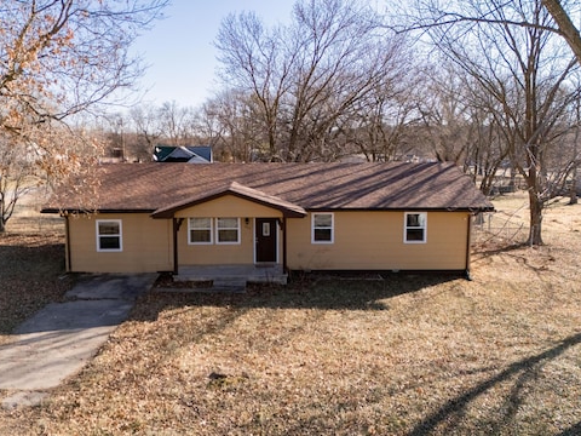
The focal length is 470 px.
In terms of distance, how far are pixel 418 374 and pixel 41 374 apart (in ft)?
22.1

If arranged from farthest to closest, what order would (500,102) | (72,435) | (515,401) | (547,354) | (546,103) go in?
(500,102) > (546,103) > (547,354) > (515,401) > (72,435)

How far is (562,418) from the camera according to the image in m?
7.19

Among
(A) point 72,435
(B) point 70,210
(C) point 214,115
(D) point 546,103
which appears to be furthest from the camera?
(C) point 214,115

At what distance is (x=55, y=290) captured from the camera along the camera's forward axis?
13.6 metres

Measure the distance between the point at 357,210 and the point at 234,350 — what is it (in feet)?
23.7

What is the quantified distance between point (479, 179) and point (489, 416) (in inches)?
1489

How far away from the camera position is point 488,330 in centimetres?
1137

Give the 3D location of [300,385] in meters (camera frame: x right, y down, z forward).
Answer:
(0.17, 2.84, 8.04)

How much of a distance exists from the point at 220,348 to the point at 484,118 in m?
23.1

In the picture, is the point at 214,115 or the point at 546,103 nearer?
the point at 546,103

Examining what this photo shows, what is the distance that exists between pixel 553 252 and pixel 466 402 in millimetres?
15609

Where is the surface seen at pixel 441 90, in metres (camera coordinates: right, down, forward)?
(8.40, -7.14, 26.85)

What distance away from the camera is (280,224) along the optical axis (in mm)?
15311

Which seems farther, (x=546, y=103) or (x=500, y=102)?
(x=500, y=102)

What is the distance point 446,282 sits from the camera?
15.4 metres

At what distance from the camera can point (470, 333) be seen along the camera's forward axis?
11083 millimetres

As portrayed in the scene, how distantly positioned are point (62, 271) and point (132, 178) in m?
4.07

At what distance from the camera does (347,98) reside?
92.9ft

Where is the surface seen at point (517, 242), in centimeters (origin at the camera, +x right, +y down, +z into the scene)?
(1029, 113, 2196)

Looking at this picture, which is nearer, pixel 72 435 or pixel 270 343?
pixel 72 435

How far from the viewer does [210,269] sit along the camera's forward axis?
15277 millimetres

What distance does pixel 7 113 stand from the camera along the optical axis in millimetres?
9417
